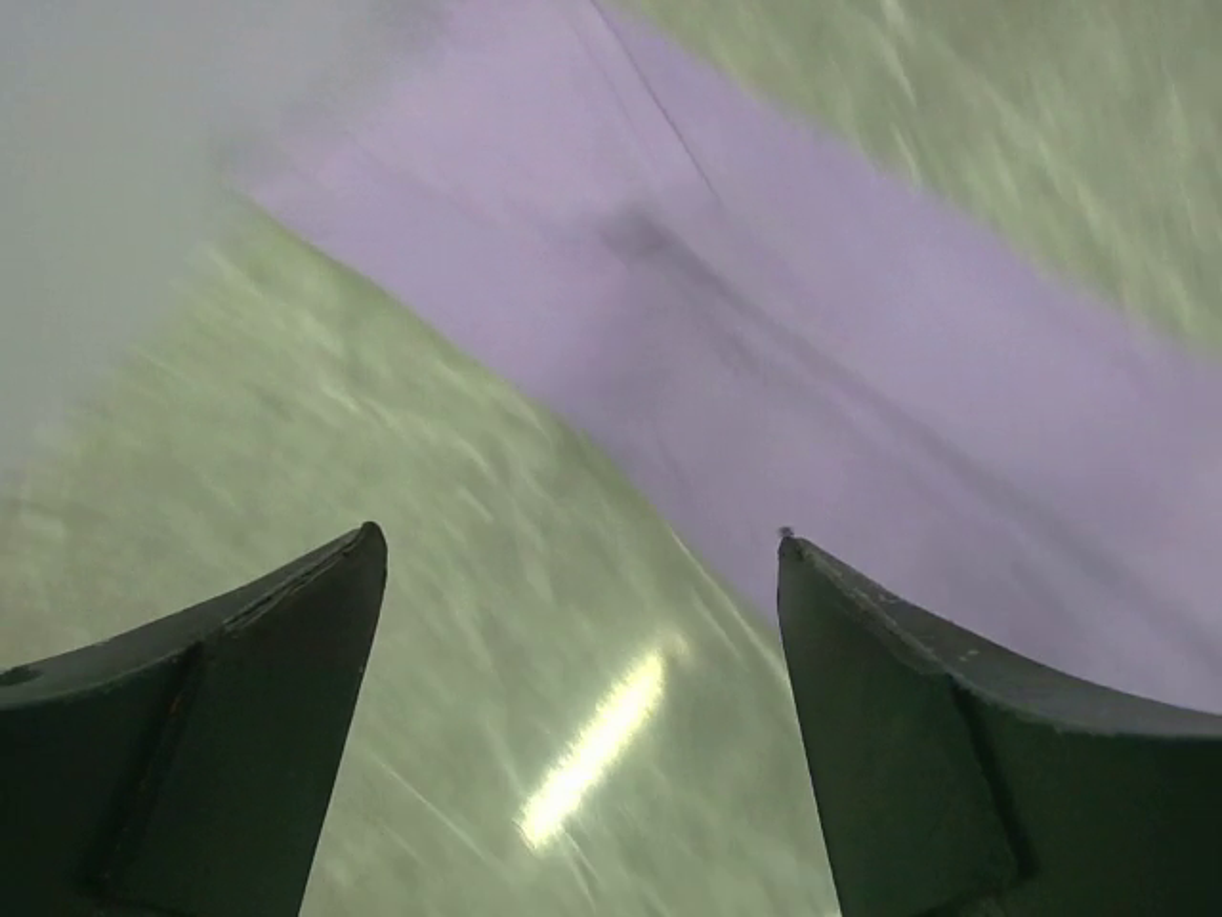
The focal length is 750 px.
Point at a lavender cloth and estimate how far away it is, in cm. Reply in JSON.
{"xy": [795, 344], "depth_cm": 40.7}
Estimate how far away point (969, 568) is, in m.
0.361
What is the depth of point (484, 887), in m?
0.368
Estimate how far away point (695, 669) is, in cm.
37.4
